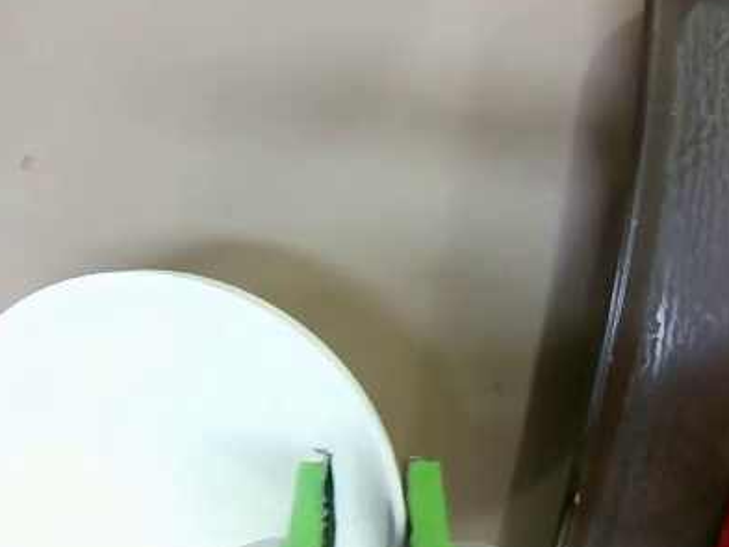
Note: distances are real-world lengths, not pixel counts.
Going straight from point [121, 247] to point [115, 518] covers 7.4 centimetres.
Seen from the camera, point [418, 496] lies at a depth of 12.6 centimetres.
Of point [141, 321] and point [466, 305], the one nearer the lens is point [141, 321].
Seen from the camera, point [2, 412] lies at a depth of 14.8 centimetres.
Point [115, 518] is at a depth of 16.3 centimetres.
